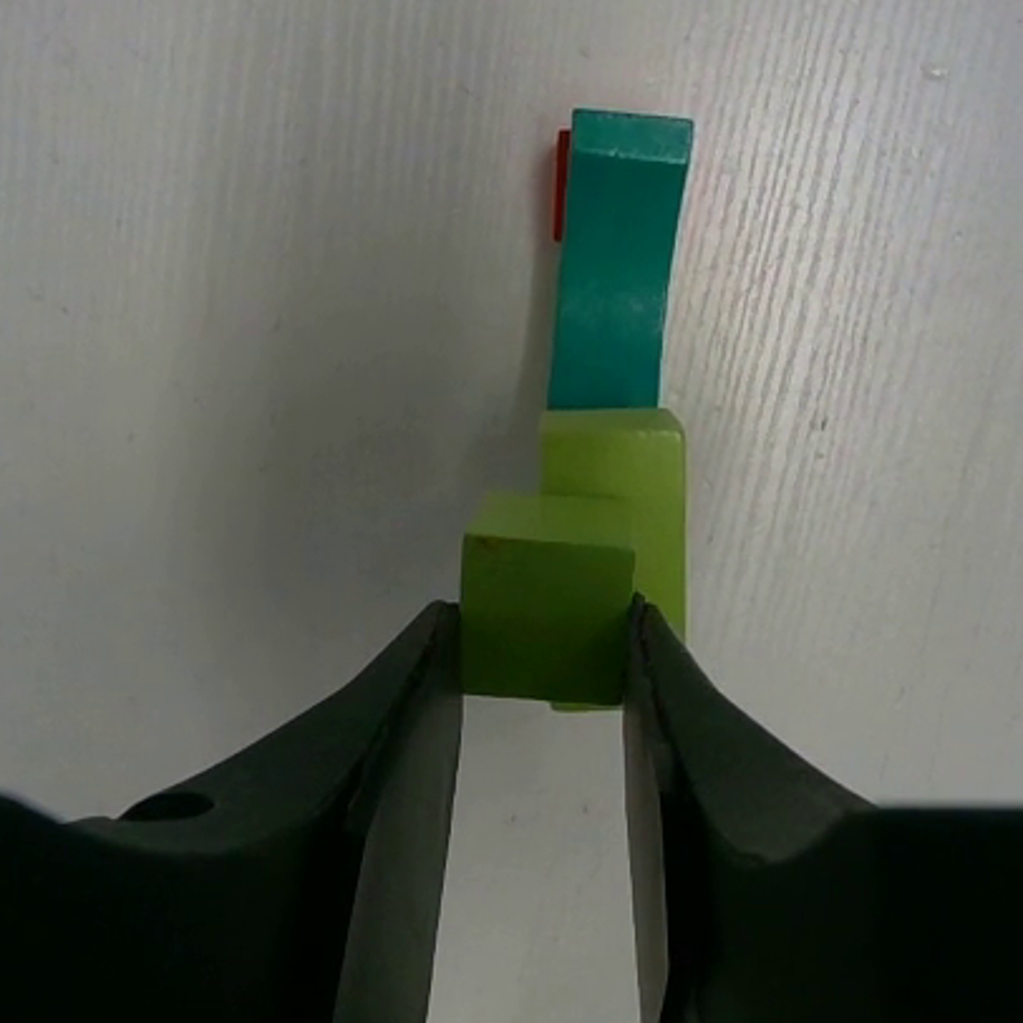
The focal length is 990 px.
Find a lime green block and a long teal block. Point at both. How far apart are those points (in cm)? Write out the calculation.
Lime green block: at (545, 595), depth ~ 13.9 cm
Long teal block: at (628, 160), depth ~ 19.9 cm
Gap across the image ~ 8.4 cm
Depth gap = 19.9 - 13.9 = 6.0 cm
Distance = sqrt(gap across the image**2 + depth gap**2) = sqrt(8.4**2 + 6.0**2) = 10.3 cm
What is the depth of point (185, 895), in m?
0.047
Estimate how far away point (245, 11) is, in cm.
23.6
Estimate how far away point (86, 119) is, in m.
0.243
